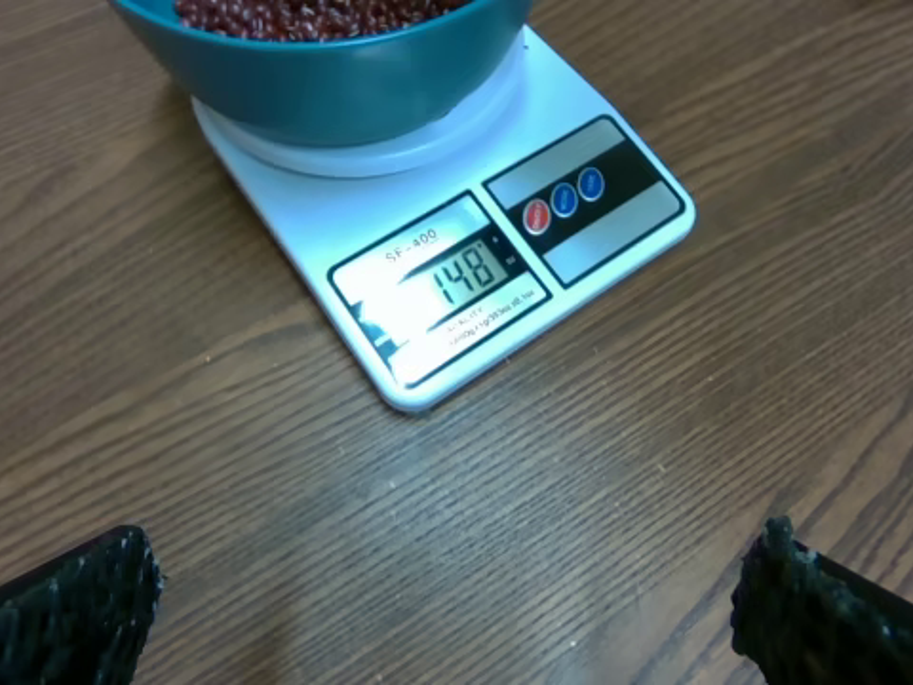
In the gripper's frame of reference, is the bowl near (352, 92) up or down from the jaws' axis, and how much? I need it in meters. Go 0.059 m up.
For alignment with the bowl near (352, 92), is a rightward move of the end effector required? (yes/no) No
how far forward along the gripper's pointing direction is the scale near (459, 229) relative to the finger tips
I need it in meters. Approx. 0.167 m.
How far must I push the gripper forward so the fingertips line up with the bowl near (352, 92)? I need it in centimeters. Around 13.0 cm forward.
